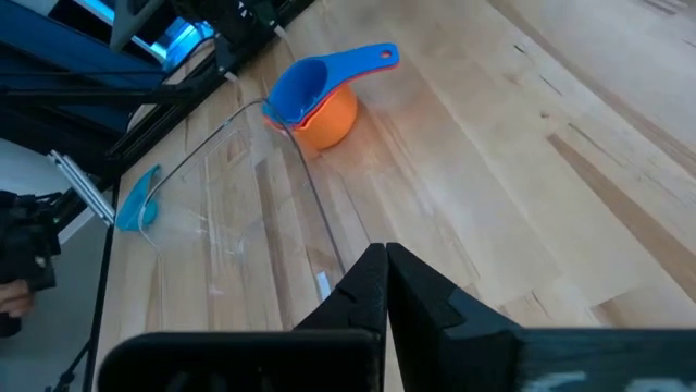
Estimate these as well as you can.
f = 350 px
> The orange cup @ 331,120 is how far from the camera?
Close to 0.342 meters.
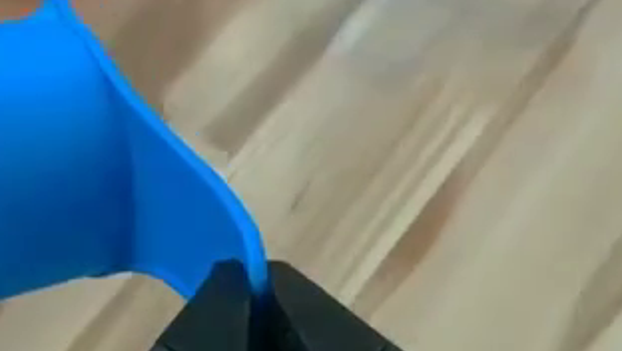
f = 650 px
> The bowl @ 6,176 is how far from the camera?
Close to 0.111 meters.
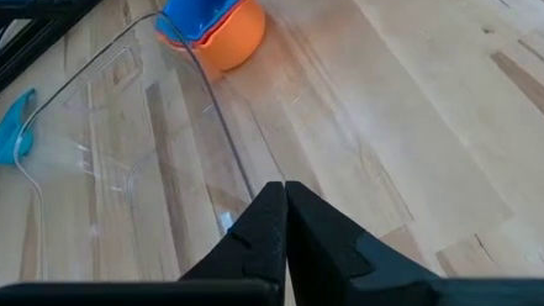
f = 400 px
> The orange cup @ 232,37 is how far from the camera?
Close to 0.328 meters.
